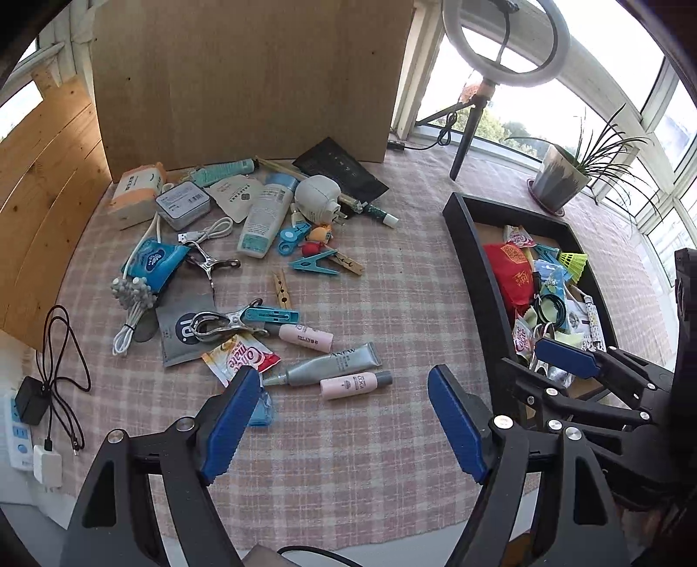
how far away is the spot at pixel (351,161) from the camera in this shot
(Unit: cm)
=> About 37.4 centimetres from the camera.
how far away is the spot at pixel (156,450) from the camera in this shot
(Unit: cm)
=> About 5.6 centimetres from the camera.
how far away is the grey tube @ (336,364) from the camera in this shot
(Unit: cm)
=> About 26.1 centimetres from the camera.
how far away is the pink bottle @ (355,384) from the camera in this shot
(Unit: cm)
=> About 24.4 centimetres from the camera.
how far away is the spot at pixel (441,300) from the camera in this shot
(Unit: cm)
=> About 32.4 centimetres from the camera.
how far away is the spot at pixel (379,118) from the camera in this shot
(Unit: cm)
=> About 37.7 centimetres from the camera.
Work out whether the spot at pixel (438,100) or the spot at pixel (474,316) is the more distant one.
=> The spot at pixel (438,100) sits farther back.
